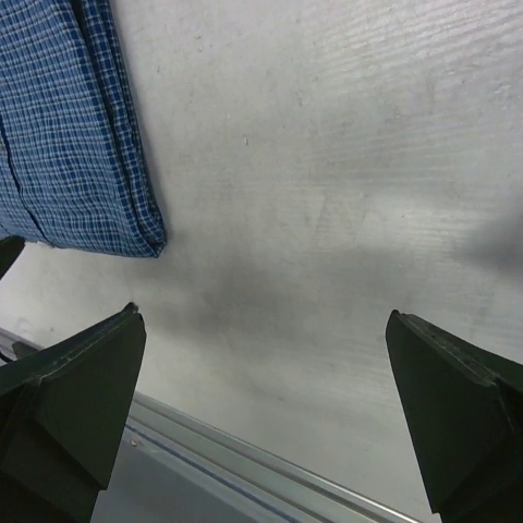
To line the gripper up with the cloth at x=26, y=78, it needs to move 15 centimeters left.
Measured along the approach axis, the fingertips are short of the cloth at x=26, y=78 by 18 centimeters.
